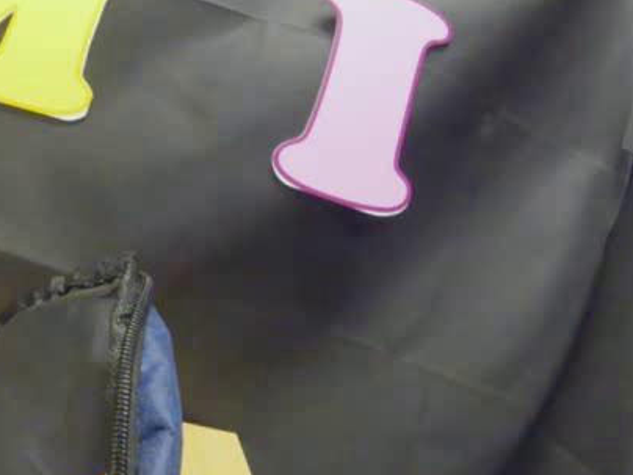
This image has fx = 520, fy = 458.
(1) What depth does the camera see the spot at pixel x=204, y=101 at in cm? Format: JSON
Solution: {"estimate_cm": 53.9}
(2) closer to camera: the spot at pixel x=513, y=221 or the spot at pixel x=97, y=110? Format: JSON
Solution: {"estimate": "spot at pixel x=97, y=110"}
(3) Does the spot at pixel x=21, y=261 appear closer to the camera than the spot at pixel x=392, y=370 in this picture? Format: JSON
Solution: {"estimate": true}
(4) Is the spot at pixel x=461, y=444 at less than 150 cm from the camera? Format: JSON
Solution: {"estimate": true}
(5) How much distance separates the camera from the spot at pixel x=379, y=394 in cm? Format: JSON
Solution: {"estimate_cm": 63.6}
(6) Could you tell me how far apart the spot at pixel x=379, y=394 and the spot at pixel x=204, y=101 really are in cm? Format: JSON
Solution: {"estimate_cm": 45.0}
